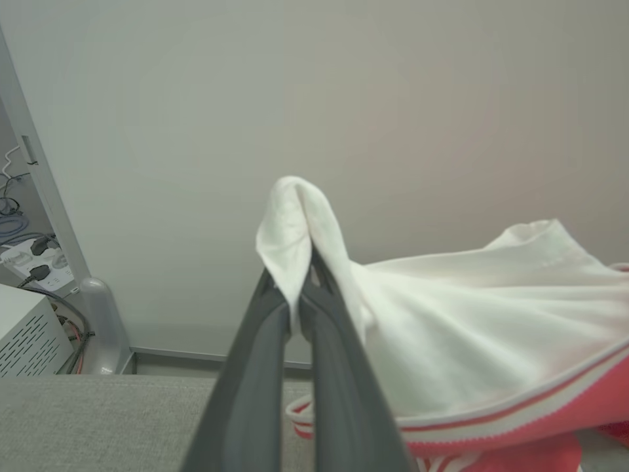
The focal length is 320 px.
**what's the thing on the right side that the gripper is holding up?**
it's a piece of fabric that looks like a garment.

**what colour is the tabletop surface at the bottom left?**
grey

**Estimate the distance between the camera and the spot at <109, 197>. No need to be exact.**
336 mm

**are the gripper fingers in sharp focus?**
no, they look blurry, especially toward the bottom of the photo.

**How far back from the lens is the plain pale wall at pixel <322, 98>? No need to be exact.**
277 mm

